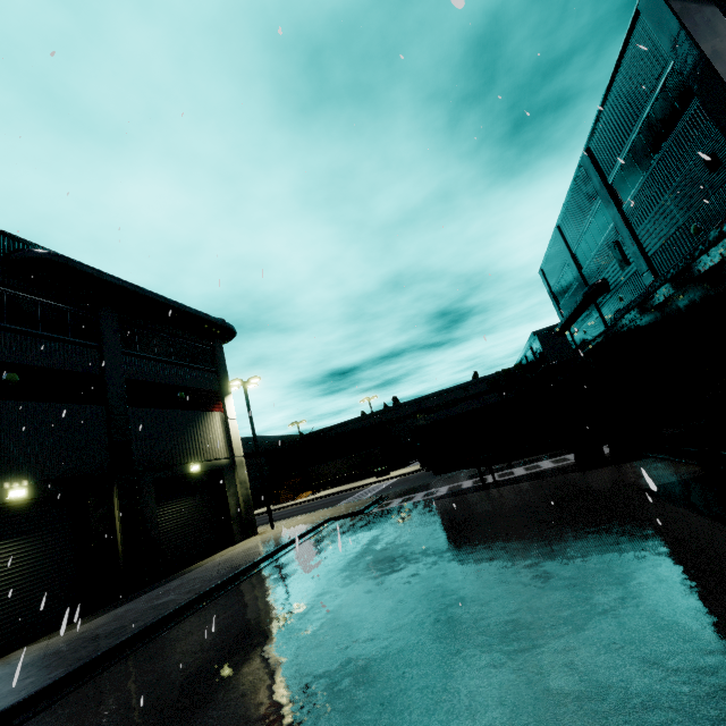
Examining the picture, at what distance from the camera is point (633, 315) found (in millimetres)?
6953

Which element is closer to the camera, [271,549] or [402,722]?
[402,722]

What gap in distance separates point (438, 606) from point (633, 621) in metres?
2.99

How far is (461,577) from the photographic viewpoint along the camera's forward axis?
7.36 meters

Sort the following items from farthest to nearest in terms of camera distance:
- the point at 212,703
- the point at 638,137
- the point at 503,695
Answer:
the point at 638,137 → the point at 212,703 → the point at 503,695

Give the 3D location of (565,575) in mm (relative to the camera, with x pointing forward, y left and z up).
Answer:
(6172, -3443, -3616)

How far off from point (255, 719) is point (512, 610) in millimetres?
3854

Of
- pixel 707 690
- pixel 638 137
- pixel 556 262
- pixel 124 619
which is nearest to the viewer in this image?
pixel 707 690

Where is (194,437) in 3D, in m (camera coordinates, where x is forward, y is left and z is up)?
(20.67, 9.59, -4.23)

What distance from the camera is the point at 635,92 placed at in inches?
583

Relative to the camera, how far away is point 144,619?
399 inches

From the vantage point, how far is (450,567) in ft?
26.6

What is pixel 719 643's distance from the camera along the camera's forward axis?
3.74 metres

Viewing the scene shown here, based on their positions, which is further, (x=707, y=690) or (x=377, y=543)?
(x=377, y=543)

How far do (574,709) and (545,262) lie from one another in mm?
35446

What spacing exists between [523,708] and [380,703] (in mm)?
1663

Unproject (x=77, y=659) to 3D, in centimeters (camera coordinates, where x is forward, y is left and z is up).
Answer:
(835, 656, -682)

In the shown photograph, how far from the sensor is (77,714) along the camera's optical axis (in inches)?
248

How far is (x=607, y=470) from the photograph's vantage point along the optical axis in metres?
13.4

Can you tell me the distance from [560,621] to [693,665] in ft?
5.13

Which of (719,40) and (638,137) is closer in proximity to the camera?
(719,40)

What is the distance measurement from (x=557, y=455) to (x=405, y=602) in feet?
57.7

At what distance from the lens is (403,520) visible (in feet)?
49.7
